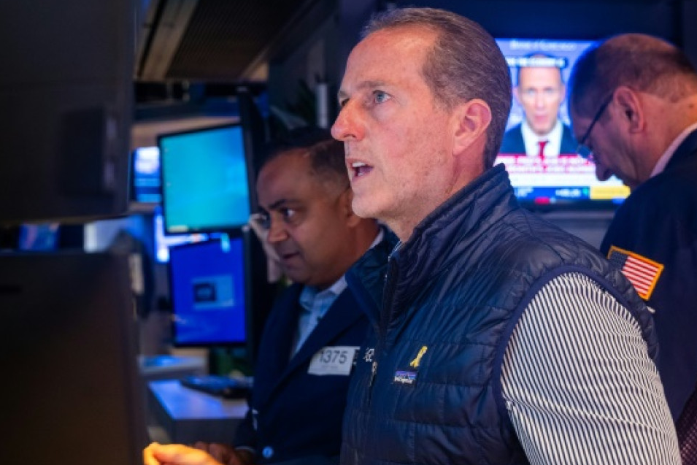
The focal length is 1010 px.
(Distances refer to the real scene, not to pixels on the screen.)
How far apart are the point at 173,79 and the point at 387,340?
4605 mm

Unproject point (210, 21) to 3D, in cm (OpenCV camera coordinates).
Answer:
(-60, -92, 438)

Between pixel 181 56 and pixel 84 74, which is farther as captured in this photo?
pixel 181 56

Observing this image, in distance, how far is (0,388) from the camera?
800 millimetres

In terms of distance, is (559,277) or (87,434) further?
(559,277)

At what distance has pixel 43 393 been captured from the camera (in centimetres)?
79

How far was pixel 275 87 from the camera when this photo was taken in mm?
5058

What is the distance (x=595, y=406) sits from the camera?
123 cm

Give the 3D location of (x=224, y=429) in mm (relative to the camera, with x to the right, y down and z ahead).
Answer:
(-435, 690, 3523)

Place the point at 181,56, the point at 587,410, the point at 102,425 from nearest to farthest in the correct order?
the point at 102,425
the point at 587,410
the point at 181,56

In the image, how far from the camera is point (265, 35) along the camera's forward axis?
4.66 meters

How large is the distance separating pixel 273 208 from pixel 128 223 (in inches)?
312

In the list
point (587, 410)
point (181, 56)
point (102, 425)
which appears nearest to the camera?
point (102, 425)

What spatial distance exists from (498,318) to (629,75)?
153 cm

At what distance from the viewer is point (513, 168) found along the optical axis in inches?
143

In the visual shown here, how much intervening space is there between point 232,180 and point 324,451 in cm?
206

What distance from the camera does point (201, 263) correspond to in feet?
14.5

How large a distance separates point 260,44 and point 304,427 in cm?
290

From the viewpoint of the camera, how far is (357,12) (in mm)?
3487

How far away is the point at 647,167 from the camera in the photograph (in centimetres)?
270

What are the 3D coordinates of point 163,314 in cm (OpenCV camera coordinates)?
(-159, 70, 863)

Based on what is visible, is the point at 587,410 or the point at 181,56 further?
the point at 181,56

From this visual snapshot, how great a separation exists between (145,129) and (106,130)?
7.02 m
